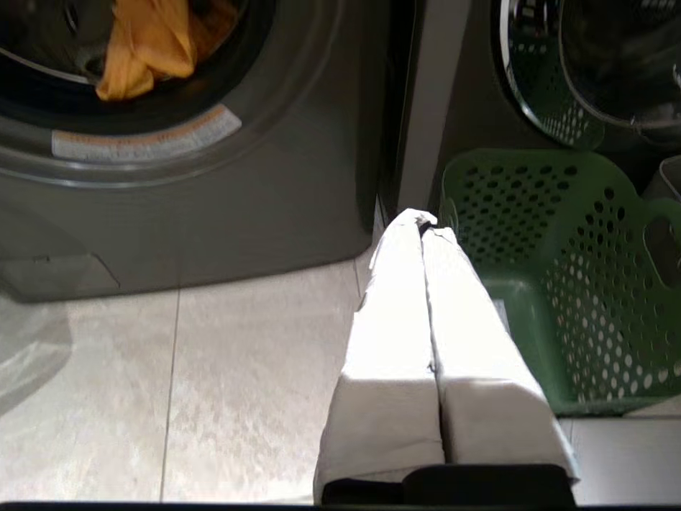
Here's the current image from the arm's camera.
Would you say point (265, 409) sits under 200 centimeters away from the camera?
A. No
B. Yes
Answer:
B. Yes
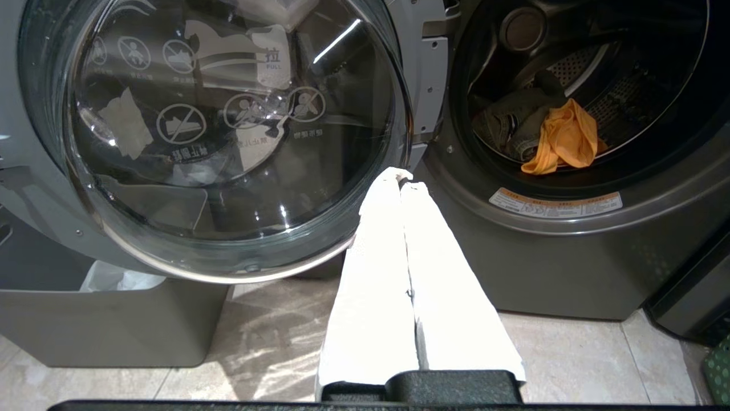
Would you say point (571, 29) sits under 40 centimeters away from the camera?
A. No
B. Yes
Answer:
A. No
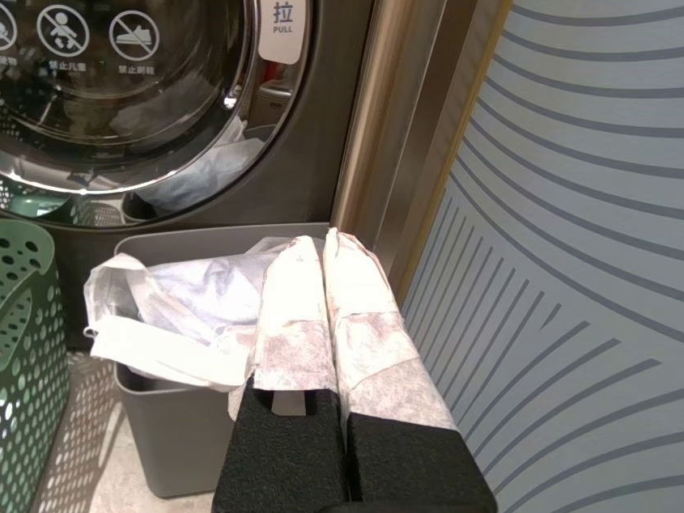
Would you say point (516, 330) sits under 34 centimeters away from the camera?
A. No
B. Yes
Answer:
B. Yes
